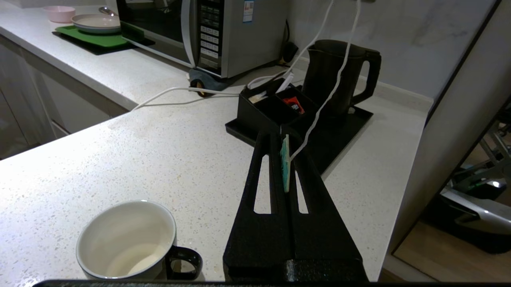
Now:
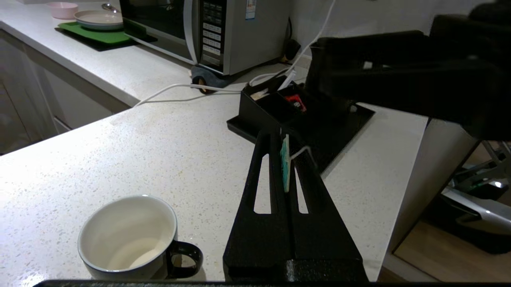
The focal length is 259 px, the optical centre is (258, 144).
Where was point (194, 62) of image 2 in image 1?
[192, 65]
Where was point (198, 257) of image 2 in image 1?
[197, 262]
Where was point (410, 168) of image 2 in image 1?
[409, 170]
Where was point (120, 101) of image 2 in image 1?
[118, 105]
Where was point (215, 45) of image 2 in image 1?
[213, 48]
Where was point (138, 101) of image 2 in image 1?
[136, 105]
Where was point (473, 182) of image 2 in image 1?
[471, 182]
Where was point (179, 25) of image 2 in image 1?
[177, 28]
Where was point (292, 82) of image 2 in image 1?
[290, 84]
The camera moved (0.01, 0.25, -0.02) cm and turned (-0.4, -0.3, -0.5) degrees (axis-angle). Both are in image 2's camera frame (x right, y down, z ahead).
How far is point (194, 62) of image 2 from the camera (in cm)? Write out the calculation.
In image 1: (192, 65)
Lens distortion: small
Without the rotation = (192, 65) rotated by (0.4, 0.3, 0.5) degrees = (194, 63)
Parallax in y = 63 - 62 = 1 px, too small to triangulate
Estimated depth ≈ 76.8 cm
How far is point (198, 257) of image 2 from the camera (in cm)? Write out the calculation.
In image 1: (197, 262)
Lens distortion: small
Without the rotation = (197, 262) rotated by (0.4, 0.3, 0.5) degrees = (198, 259)
Parallax in y = 259 - 257 = 2 px, too small to triangulate
Estimated depth ≈ 27.3 cm
